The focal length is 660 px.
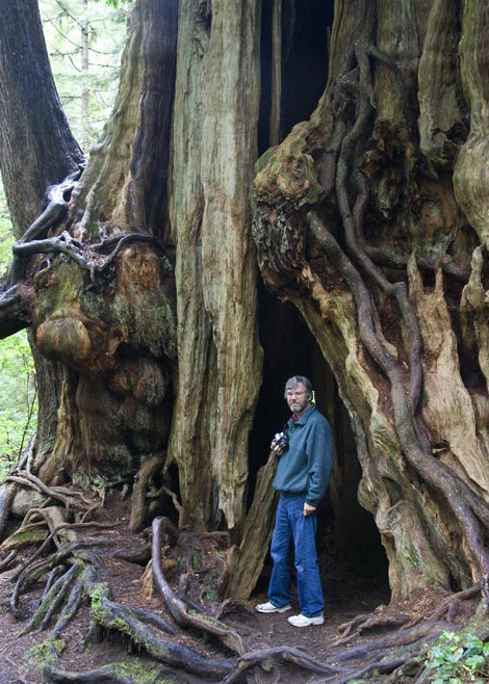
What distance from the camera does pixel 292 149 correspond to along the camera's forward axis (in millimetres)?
5061

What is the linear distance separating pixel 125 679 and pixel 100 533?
1.98 m

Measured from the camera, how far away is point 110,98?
1592 centimetres

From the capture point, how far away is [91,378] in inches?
249

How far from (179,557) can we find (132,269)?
8.37ft

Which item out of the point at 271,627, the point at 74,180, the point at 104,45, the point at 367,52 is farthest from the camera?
the point at 104,45

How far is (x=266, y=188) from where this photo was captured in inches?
191

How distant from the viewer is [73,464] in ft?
21.5

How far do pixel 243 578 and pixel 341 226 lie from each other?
2883 mm

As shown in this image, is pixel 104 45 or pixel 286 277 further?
pixel 104 45

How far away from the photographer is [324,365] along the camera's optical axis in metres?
6.36

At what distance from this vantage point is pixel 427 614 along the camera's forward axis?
3.49 m

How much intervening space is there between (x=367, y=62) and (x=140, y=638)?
4.50 meters

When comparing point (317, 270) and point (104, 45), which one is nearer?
point (317, 270)

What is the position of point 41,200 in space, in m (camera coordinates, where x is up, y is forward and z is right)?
(1.51, 7.04, -2.17)

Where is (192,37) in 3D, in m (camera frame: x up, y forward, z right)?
(2.84, 6.16, -0.48)

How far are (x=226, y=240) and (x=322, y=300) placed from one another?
1.09 meters

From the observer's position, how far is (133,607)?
439 cm

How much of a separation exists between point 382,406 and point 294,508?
1009 mm

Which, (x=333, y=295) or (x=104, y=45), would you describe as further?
(x=104, y=45)

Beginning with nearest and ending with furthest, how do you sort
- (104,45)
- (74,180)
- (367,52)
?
(367,52) → (74,180) → (104,45)

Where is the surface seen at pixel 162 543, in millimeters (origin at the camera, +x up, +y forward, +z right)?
(-1597, 5249, -648)

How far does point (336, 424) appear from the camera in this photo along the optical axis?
244 inches
